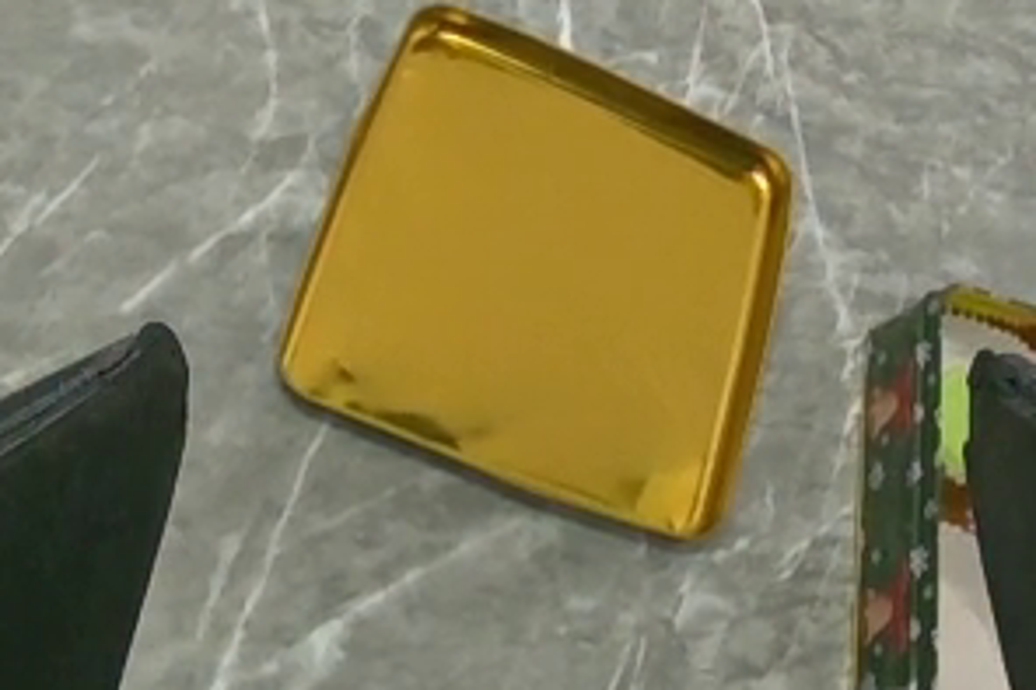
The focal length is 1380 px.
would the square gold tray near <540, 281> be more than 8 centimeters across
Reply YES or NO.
YES
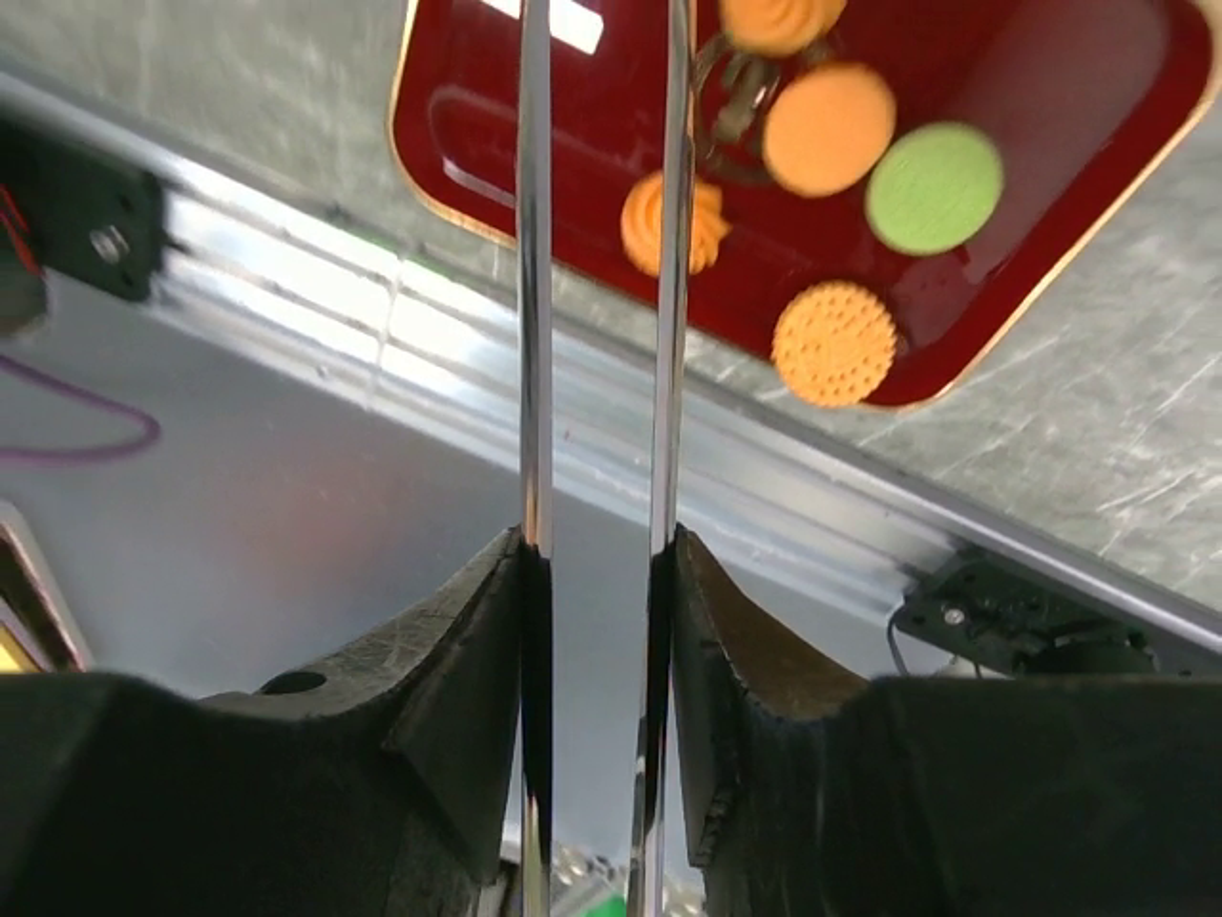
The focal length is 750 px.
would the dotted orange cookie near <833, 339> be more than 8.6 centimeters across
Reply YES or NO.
NO
